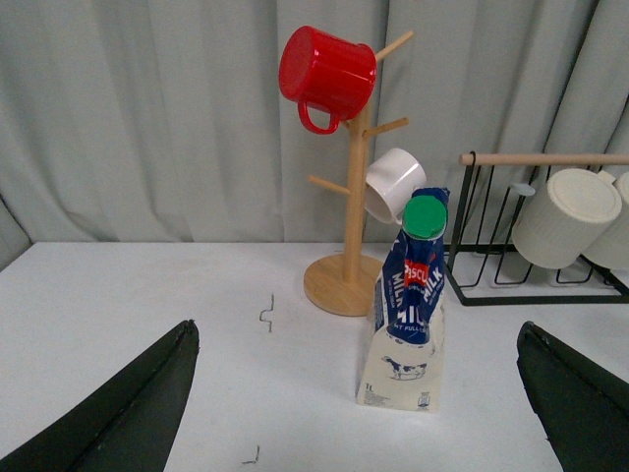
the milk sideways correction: 62 mm right
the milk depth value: 294 mm
